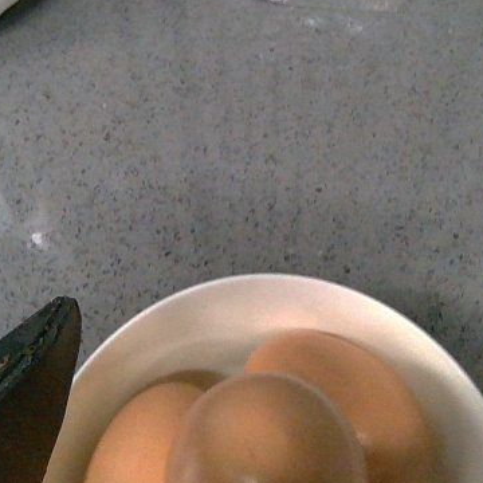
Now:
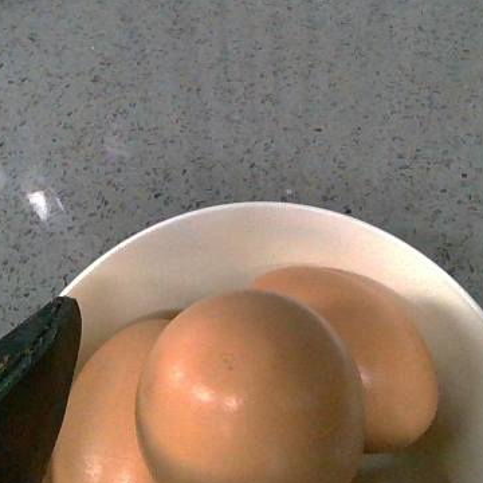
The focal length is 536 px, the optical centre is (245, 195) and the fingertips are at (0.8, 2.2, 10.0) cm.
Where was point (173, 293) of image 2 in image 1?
[183, 357]
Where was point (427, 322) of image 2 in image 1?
[421, 385]
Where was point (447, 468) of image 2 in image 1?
out of view
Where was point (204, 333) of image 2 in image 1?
[226, 421]
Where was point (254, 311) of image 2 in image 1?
[270, 401]
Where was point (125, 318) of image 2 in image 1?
[138, 384]
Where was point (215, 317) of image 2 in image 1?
[234, 405]
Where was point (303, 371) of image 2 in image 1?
[315, 458]
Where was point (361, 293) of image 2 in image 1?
[361, 362]
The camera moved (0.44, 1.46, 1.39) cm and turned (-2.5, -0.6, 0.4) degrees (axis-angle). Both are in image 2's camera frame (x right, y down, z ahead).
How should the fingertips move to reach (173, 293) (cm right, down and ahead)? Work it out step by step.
Match in image 1: (183, 357)
Lens distortion: small
Corrected for the turn = (183, 357) rotated by (2.5, 0.6, -0.4) degrees = (190, 332)
Parallax in y = 332 - 293 = 39 px
Pixels from centre = 332 - 195 = 137 px
Depth = (focal length * move down - pixels from centre * move ahead) / parallax = (536 * 1.46 - 137 * 1.39) / 39 = (782.56 - 190.43) / 39 = 592.13 / 39 = 15.2 cm
Right of the camera = (x - centre x) * depth / focal length = (173 - 245) * 15.2 / 536 = -2.0 cm
Down from the camera = (y - centre y) * depth / focal length = (293 - 195) * 15.2 / 536 = 2.8 cm
From the fingertips = (right, down, depth) - fingertips = (-2.0, 2.8, 15.2) - (0.8, 2.2, 10.0) = (-2.8, 0.6, 5.2) cm
Would closing now pinch that exact spot? no
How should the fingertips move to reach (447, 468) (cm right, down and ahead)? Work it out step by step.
Match in image 1: out of view, so can't triangulate
Depth by eye ≈ 12.7 cm
Right of the camera = (x - centre x) * depth / focal length = (447 - 245) * 12.7 / 536 = 4.8 cm
Down from the camera = (y - centre y) * depth / focal length = (468 - 195) * 12.7 / 536 = 6.5 cm
From the fingertips = (right, down, depth) - fingertips = (4.8, 6.5, 12.7) - (0.8, 2.2, 10.0) = (4.0, 4.3, 2.7) cm
Would closing now pinch that exact spot? no
